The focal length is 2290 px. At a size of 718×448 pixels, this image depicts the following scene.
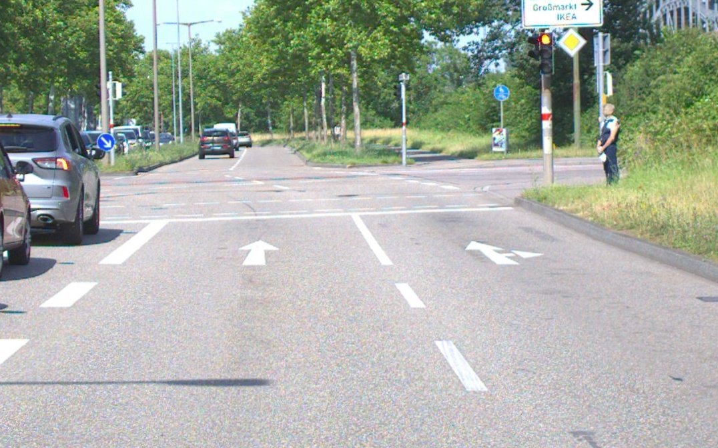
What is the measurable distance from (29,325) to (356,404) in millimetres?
5063

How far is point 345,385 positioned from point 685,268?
11.3 m

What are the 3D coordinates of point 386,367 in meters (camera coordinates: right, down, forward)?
(0.18, 0.90, 14.48)

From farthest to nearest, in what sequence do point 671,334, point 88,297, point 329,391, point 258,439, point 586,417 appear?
point 88,297, point 671,334, point 329,391, point 586,417, point 258,439

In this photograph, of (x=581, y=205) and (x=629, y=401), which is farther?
(x=581, y=205)

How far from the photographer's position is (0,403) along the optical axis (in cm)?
1242

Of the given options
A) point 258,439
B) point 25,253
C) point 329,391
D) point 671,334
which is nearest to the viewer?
point 258,439

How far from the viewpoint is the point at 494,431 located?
449 inches

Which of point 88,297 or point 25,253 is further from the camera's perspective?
point 25,253

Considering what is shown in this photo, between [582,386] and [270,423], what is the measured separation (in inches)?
98.0

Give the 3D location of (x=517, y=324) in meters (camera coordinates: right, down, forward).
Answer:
(1.20, 0.76, 17.43)

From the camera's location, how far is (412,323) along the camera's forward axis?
1764cm

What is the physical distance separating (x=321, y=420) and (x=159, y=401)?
3.64ft

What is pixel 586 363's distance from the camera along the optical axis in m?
14.7

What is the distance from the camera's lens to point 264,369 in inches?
560

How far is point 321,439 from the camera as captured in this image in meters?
11.1

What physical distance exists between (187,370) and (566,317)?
16.1ft

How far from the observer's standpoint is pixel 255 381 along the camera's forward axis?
13.6m

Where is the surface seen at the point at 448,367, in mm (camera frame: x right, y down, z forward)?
(559, 895, 14366)

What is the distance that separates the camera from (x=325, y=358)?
14916 mm

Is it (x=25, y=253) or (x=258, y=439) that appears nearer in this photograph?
(x=258, y=439)

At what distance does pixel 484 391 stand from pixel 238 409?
156cm

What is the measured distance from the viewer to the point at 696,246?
2552 centimetres
